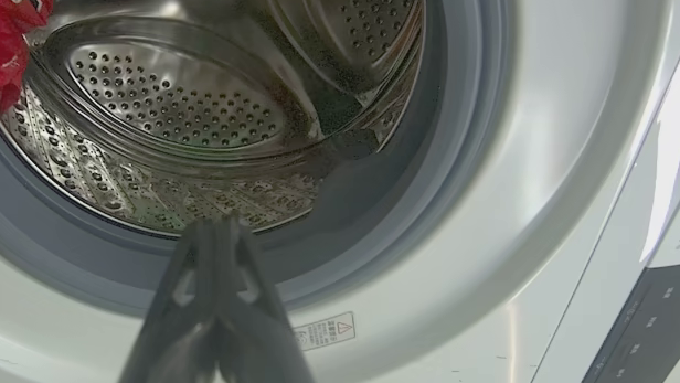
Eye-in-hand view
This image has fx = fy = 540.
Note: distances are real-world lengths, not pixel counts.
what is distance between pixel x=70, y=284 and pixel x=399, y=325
~234 millimeters
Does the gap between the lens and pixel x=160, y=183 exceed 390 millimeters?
yes
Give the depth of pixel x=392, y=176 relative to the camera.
Its depth is about 367 millimeters.
